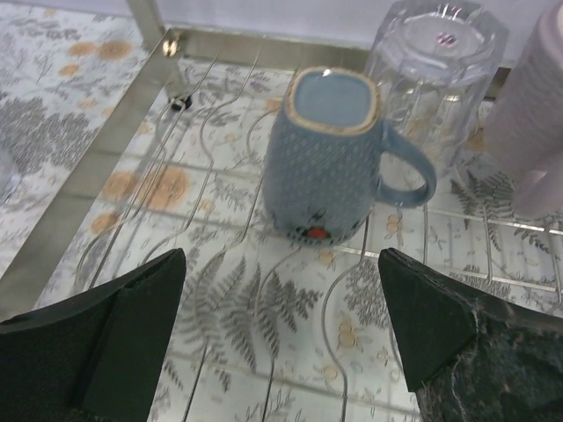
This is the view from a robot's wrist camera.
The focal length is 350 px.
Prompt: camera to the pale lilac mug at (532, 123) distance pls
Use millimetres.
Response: 197 mm.

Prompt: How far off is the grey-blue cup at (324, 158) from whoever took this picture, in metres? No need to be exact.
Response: 0.15 m.

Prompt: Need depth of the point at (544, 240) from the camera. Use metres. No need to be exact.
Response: 0.27 m.

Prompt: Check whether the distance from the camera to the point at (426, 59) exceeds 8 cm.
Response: Yes.

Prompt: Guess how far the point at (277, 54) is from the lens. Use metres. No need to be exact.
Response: 0.29 m.

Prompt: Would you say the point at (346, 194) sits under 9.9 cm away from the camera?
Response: No.

